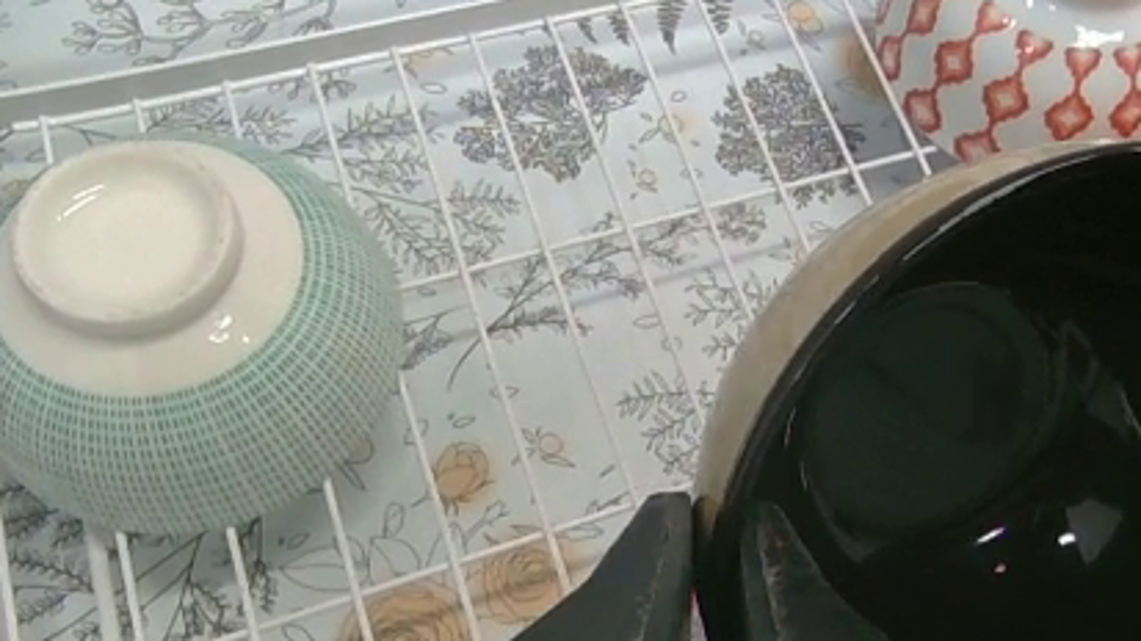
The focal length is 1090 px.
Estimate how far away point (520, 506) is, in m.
0.34
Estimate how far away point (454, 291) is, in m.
0.37
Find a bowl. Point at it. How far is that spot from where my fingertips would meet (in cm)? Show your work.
Where the fingertips would meet: at (714, 525), depth ≈ 14.9 cm
Bowl: at (178, 327), depth ≈ 24.6 cm
Forward = object depth - fingertip depth = 24.6 - 14.9 = 9.7 cm
Right of the fingertips ≈ -12.4 cm
Down from the fingertips ≈ -3.3 cm
Distance = √(forward² + right² + down²) = √(9.7² + (-12.4)² + (-3.3)²) = 16.1 cm
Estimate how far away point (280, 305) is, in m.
0.26
